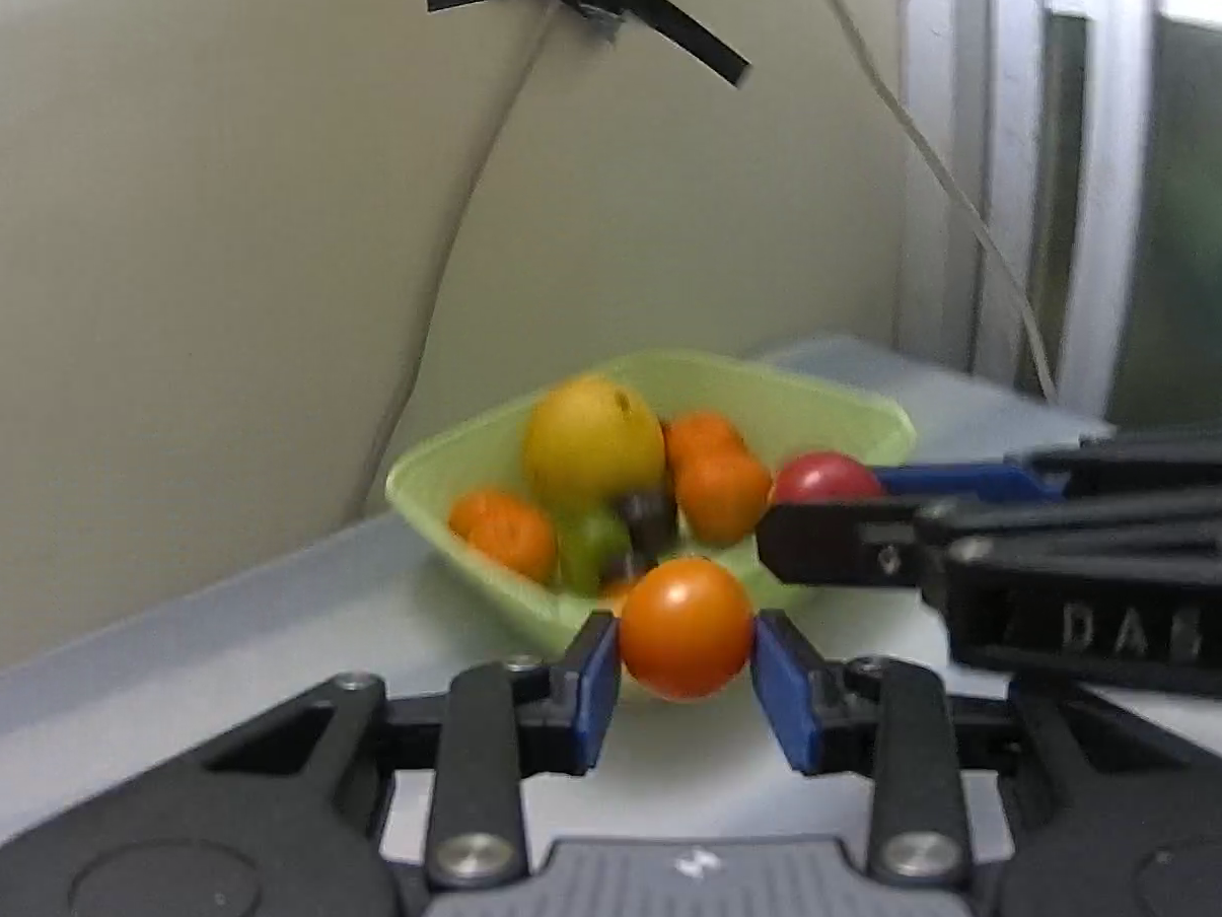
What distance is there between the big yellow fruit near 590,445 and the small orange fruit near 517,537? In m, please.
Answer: 0.050 m
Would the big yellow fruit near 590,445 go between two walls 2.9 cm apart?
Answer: no
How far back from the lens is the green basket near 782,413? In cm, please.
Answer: 35.0 cm
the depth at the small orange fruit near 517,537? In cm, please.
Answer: 28.9 cm
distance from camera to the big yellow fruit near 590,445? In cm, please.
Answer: 31.4 cm
